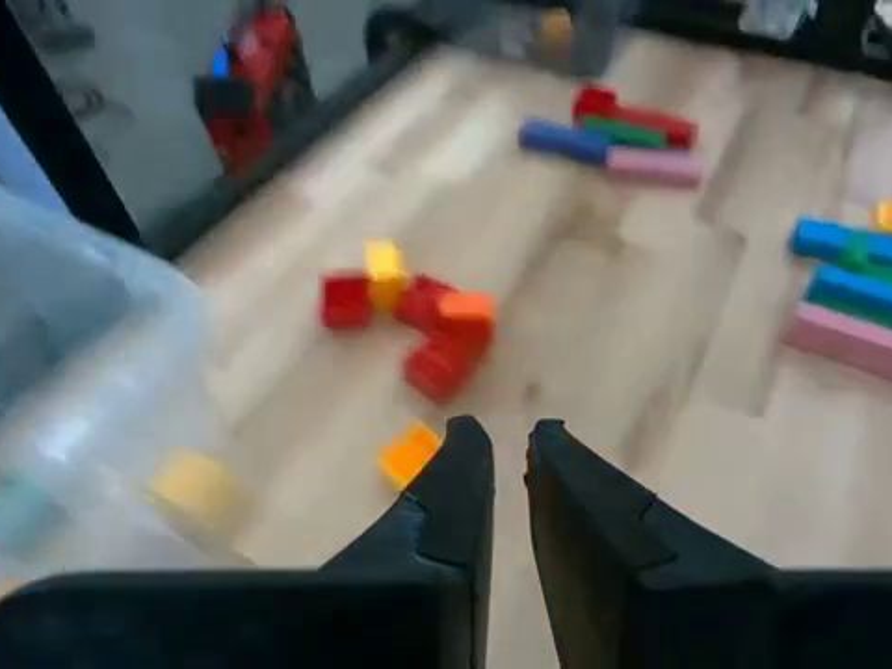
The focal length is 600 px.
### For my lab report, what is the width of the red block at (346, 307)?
Probably around 3.1 centimetres.

